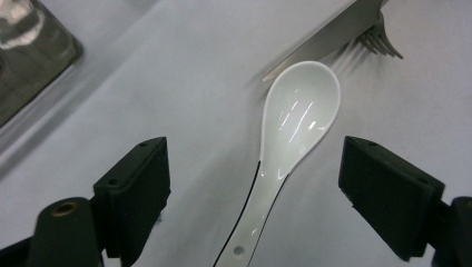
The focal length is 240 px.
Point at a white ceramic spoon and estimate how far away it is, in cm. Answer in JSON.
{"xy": [304, 97], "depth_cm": 15.4}
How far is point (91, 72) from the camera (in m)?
0.157
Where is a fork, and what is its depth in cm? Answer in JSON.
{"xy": [372, 39], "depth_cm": 17.2}
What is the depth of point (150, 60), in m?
0.162
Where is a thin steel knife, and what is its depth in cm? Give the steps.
Pixel: (360, 16)
Opposite edges: (317, 33), (332, 51)
Size in pixels = √((332 − 317)² + (51 − 33)²) = 23 px
True size ≈ 1.7 cm
Depth = focal length × true size / size in pixels = 240 × 1.7 / 23 = 17.7 cm
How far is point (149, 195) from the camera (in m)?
0.077
